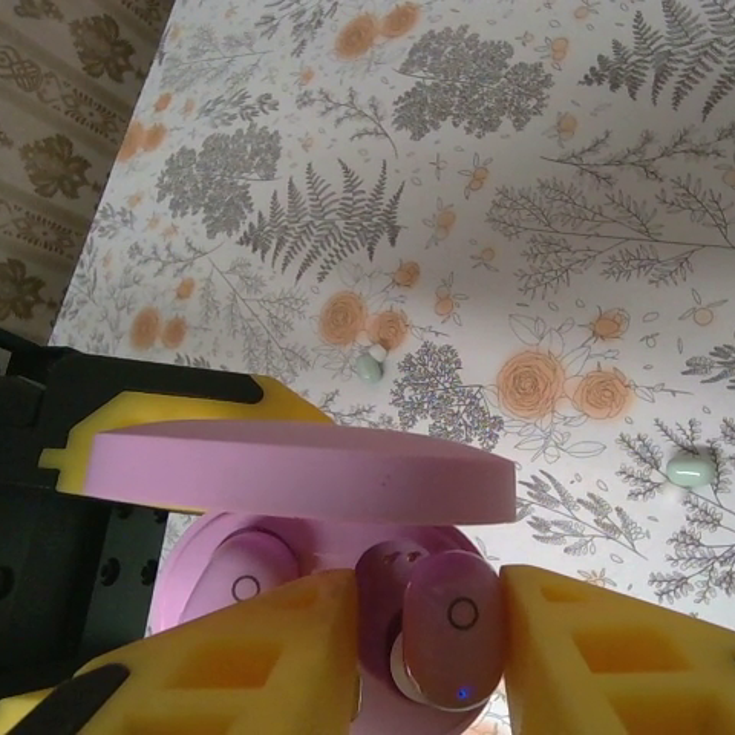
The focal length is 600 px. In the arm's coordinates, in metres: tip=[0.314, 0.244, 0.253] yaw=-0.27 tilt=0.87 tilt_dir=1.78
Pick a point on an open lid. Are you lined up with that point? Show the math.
Open lid: at (302, 467)
Spot straight below the gripper: (428, 594)
Error right in the image ~ 0.004 m
Error up in the image ~ 0.016 m
Image right, in the arm's axes = (cos(yaw), sin(yaw)) = (cos(-0.27), sin(-0.27)) = (0.964, -0.267)
Image up, in the arm's axes = (-sin(yaw), cos(yaw)) = (0.267, 0.964)
Move = error right * image right + error up * image up = 0.004 * (0.964, -0.267) + 0.016 * (0.267, 0.964) = (0.008, 0.014) m
Target = tip + move = (0.314, 0.244) + (0.008, 0.014) = (0.322, 0.258) m
Distance to move = sqrt(0.008**2 + 0.014**2) = 0.016 m
Lined up (within 0.02 m)? 0.016 < 0.02, so yes
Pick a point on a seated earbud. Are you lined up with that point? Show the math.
Seated earbud: at (241, 582)
Spot straight below the gripper: (428, 594)
Error right in the image ~ -0.023 m
Error up in the image ~ 0.003 m
Image right, in the arm's axes = (cos(yaw), sin(yaw)) = (cos(-0.27), sin(-0.27)) = (0.964, -0.267)
Image up, in the arm's axes = (-sin(yaw), cos(yaw)) = (0.267, 0.964)
Move = error right * image right + error up * image up = -0.023 * (0.964, -0.267) + 0.003 * (0.267, 0.964) = (-0.021, 0.009) m
Target = tip + move = (0.314, 0.244) + (-0.021, 0.009) = (0.293, 0.253) m
Distance to move = sqrt((-0.021)**2 + 0.009**2) = 0.023 m
Lined up (within 0.02 m)? 0.023 >= 0.02, so no
